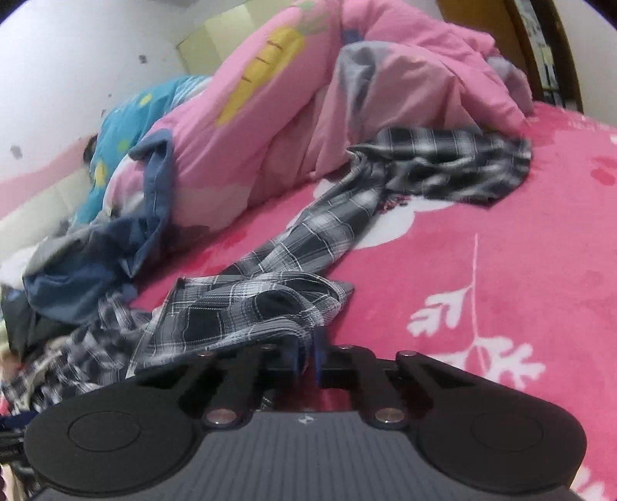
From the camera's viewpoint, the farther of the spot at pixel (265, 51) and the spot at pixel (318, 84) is the spot at pixel (318, 84).
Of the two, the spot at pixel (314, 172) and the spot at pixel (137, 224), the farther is the spot at pixel (314, 172).
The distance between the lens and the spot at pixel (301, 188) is 50.6 centimeters.
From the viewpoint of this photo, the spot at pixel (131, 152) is 43.7 centimeters away.
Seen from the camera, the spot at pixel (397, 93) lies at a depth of 35.4 centimeters.
